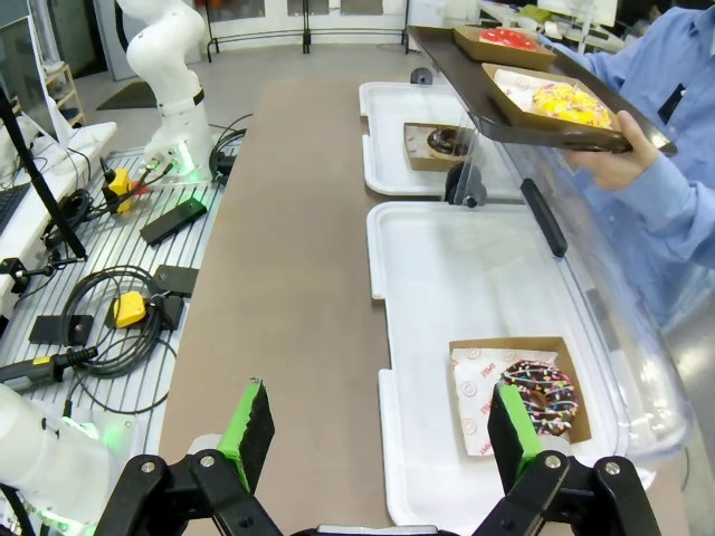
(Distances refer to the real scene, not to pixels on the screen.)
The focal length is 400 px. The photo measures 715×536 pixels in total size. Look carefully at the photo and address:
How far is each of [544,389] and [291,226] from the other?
41.6 centimetres

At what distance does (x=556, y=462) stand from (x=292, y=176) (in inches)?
26.03

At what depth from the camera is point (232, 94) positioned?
2.924 meters

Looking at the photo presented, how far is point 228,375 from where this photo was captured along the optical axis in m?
0.436

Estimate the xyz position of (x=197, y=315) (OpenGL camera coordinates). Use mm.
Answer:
(-206, -49, -490)

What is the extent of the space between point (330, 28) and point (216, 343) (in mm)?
4230

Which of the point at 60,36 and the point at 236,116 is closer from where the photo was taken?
the point at 236,116

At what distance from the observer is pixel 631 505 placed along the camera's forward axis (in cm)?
6.6

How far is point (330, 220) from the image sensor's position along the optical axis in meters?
0.608

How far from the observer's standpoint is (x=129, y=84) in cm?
330.1

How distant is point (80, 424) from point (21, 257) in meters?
0.457

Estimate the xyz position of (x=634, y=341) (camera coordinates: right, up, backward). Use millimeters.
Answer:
(219, -51, -266)

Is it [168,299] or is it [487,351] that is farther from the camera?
[168,299]

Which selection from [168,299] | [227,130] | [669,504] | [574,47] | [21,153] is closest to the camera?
[669,504]

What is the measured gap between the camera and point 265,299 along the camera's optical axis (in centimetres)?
50.8

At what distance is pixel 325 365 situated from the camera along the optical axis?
447 millimetres

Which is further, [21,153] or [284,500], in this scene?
[21,153]

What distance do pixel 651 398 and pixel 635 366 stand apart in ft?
0.094

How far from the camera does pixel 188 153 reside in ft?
2.903

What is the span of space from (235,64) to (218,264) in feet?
12.082

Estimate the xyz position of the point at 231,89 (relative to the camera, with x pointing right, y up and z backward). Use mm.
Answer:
(-1039, 1547, -2982)

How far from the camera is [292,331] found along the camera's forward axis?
18.82 inches

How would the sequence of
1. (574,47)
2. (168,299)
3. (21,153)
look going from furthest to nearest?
(574,47), (168,299), (21,153)
